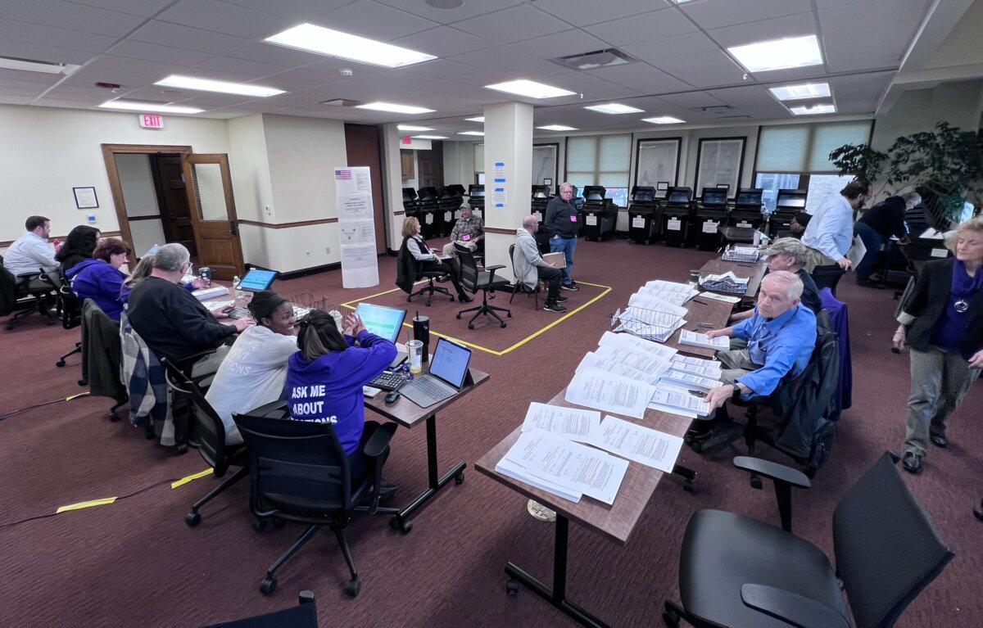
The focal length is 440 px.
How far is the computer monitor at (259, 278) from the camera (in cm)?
389.5
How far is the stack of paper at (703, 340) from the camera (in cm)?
269.5
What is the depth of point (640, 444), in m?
1.745
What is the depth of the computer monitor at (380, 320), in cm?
267.4
